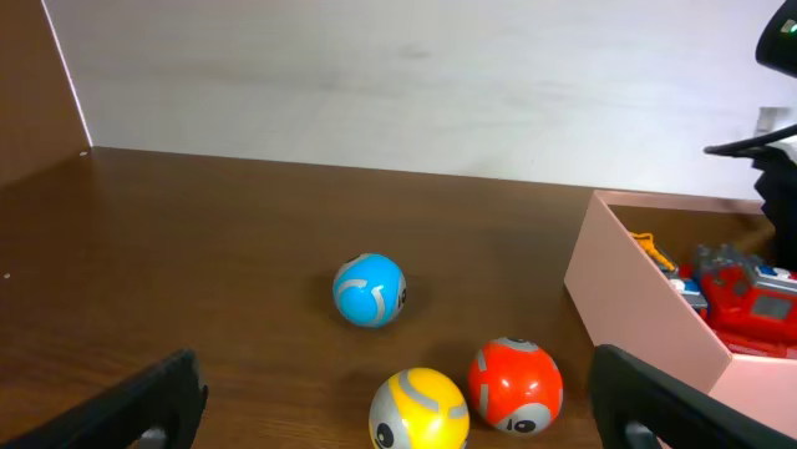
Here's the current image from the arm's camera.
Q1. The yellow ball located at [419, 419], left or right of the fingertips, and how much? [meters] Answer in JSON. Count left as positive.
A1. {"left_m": -0.011}

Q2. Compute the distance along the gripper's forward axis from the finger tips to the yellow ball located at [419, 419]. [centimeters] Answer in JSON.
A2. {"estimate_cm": 7.9}

